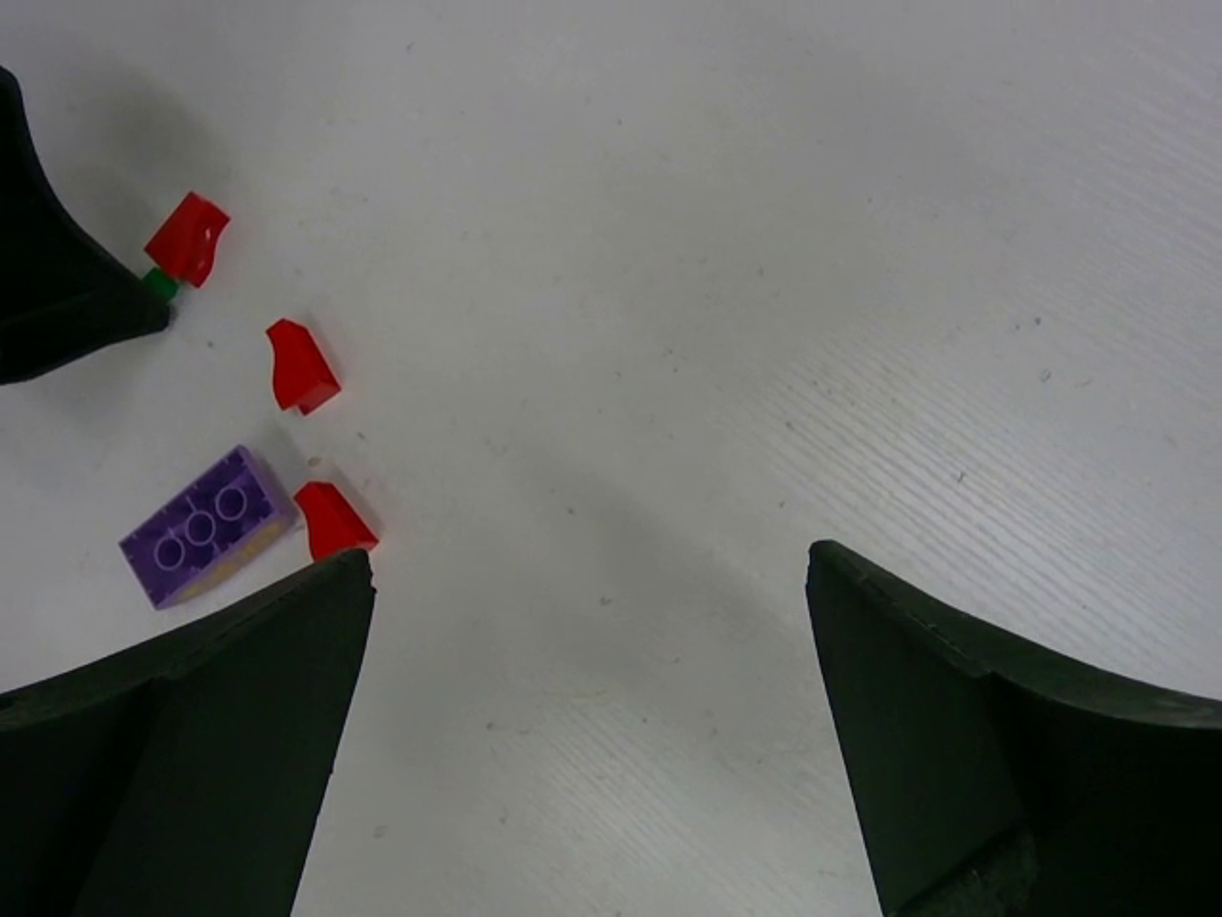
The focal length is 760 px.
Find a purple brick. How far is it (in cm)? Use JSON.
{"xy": [235, 511], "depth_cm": 28.4}
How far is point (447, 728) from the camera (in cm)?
28.1
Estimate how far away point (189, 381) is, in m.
0.313
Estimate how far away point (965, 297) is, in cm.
25.9
